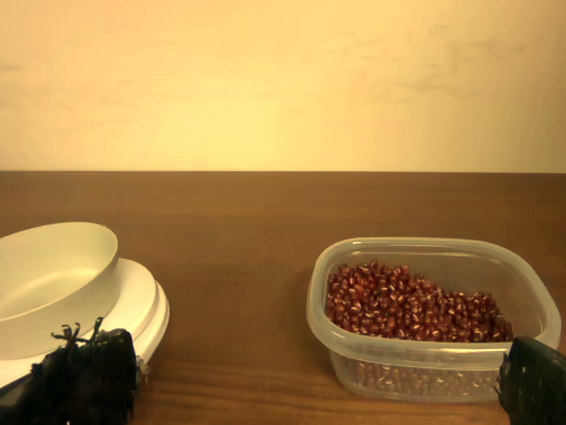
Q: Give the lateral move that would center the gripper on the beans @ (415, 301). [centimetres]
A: 6.5 to the right
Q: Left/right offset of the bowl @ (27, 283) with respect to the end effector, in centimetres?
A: 25.3 to the left
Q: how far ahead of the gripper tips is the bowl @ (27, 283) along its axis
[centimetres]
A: 19.3
